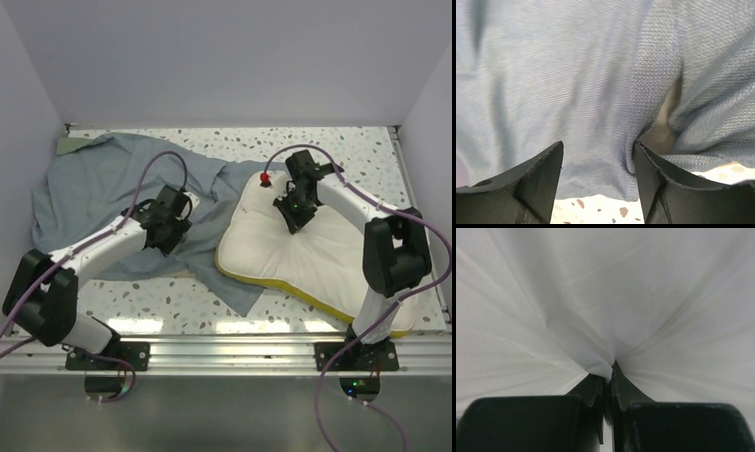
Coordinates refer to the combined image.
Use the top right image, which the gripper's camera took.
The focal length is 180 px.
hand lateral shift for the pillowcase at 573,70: Left: 3.1 cm.
